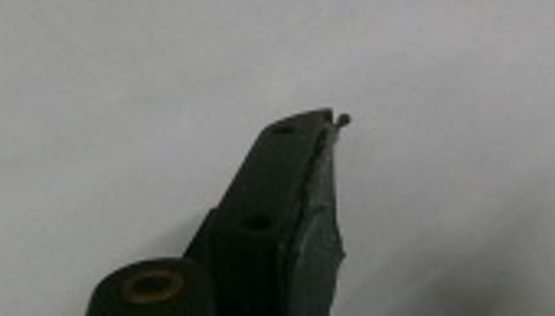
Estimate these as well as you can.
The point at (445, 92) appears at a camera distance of 5.5 inches.
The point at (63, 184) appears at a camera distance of 5.1 inches.
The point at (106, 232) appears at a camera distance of 4.9 inches.
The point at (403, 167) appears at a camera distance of 5.1 inches.
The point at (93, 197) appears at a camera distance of 5.0 inches.
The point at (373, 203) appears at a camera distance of 5.0 inches.
